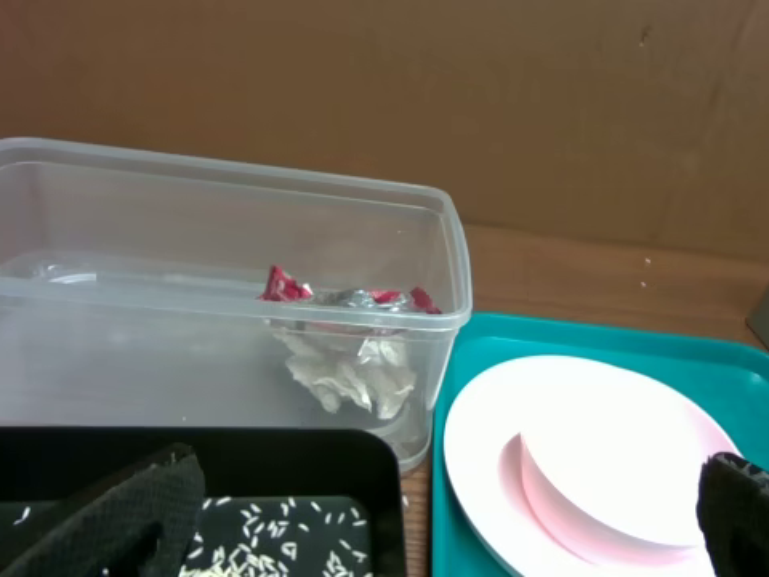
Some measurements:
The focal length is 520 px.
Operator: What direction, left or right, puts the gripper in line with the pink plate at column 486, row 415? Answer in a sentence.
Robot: To center on the pink plate at column 486, row 415, the arm must translate right.
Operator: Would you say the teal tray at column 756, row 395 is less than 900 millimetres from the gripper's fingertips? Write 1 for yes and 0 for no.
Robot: 1
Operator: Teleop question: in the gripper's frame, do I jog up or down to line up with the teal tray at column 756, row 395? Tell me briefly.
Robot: Move down.
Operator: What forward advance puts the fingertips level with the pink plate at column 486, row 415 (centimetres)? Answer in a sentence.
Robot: Measured along the approach axis, the fingertips are short of the pink plate at column 486, row 415 by 17.6 centimetres.
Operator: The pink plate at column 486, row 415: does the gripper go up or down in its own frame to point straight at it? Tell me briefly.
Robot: Move the gripper down.
